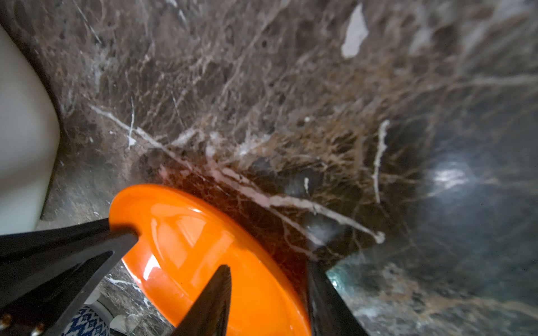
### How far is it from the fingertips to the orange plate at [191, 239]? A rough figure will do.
6 centimetres.

